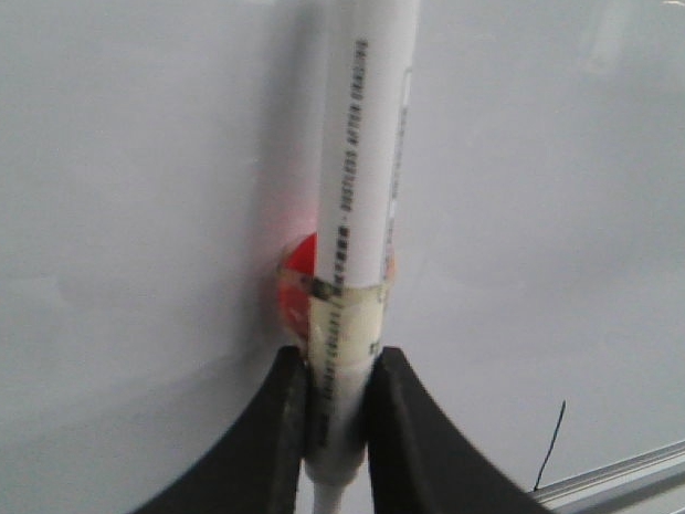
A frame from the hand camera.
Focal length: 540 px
Measured in 3D, the distance from the spot at column 319, row 135 to the spot at column 150, row 191 is four centimetres.
The nearer to the camera, of the spot at column 319, row 135 and the spot at column 91, row 51, is the spot at column 91, row 51.
The estimated depth of the spot at column 295, row 128 from the camera is eleven centimetres.
The camera depth at the spot at column 435, row 263 is fifteen centimetres.
Measured point to point, the spot at column 60, row 196 and the spot at column 295, row 128 are five centimetres apart.
The z-distance from the camera to the spot at column 60, row 196 is ten centimetres.
Measured point to point, the spot at column 91, row 51 and the spot at column 435, row 263 are ten centimetres apart.
